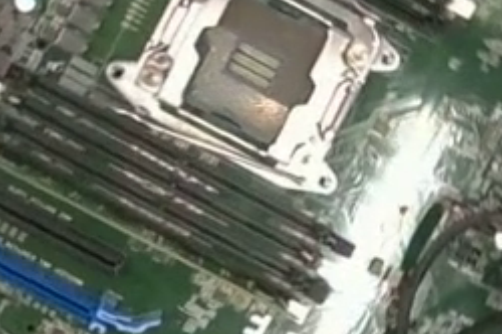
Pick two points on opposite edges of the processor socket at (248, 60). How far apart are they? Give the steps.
Real span ~ 8.3 cm
Opposite edges: (162, 17), (347, 109)
Span in the image = sqrt((347 - 162)**2 + (109 - 17)**2) = 207 px
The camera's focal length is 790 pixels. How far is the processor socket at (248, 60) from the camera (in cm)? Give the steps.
Depth = focal length * real span / span in the image = 790 * 8.3 / 207 = 31.7 cm
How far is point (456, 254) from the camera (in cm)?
32.2
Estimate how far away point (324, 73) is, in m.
0.32
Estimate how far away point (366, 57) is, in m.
0.32
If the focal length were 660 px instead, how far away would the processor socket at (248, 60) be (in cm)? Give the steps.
Depth = focal length * real span / span in the image = 660 * 8.3 / 207 = 26.5 cm
